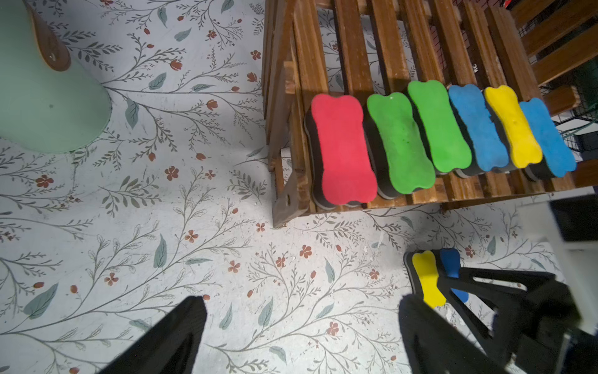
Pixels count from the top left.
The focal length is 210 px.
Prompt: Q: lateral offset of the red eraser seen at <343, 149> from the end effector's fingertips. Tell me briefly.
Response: Something like 28 millimeters right.

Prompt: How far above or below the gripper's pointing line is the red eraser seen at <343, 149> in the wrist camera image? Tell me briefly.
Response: Roughly 49 millimeters up.

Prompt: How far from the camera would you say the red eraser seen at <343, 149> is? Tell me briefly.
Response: Estimated at 131 millimeters.

